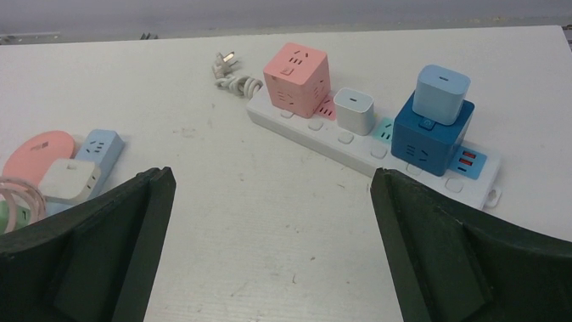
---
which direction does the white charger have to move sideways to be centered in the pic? Right
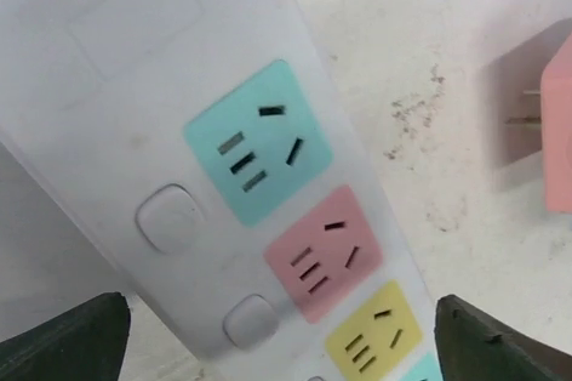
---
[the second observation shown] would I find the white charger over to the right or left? Left
